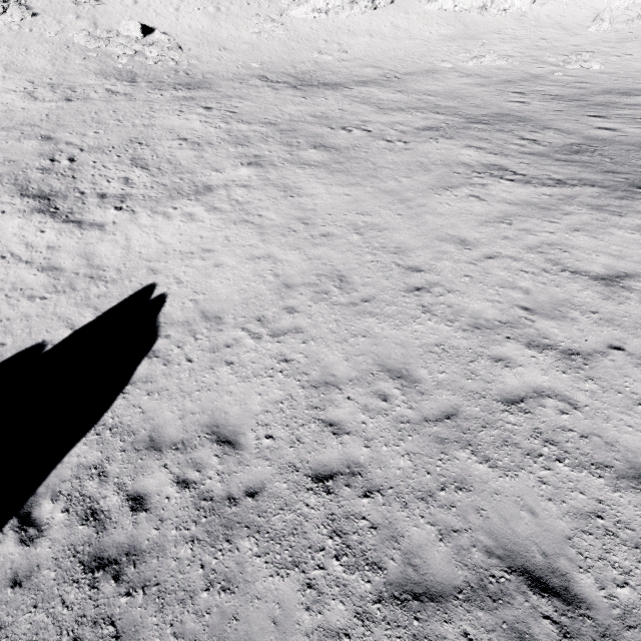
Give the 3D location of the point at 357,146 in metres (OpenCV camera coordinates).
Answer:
(2.02, -9.62, 17.75)

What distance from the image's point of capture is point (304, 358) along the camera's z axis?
8.38 m

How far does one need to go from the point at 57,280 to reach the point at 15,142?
14.3 metres

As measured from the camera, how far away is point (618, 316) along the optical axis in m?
7.76

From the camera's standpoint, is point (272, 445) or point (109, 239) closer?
point (272, 445)

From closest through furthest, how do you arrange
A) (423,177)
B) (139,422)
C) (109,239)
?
(139,422), (109,239), (423,177)

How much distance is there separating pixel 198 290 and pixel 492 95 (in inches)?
1085

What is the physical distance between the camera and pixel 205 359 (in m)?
8.84

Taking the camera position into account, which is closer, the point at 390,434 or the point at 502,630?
the point at 502,630

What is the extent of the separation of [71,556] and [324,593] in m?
4.61

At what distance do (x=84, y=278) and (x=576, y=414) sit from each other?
1531 centimetres

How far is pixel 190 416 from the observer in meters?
7.62

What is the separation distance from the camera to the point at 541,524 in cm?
504

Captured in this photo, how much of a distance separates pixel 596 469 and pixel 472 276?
566cm

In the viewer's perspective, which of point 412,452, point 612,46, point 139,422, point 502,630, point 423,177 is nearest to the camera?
point 502,630

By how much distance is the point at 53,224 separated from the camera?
46.4 ft

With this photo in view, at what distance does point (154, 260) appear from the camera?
40.9 feet

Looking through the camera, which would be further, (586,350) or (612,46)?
(612,46)

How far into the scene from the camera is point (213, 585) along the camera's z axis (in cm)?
514

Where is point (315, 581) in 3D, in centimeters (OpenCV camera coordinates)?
(-7, 404, 496)

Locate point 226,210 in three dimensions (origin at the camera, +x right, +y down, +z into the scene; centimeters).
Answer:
(-421, -493, 1440)

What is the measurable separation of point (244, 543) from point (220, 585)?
633 mm

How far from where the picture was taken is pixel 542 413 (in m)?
6.38
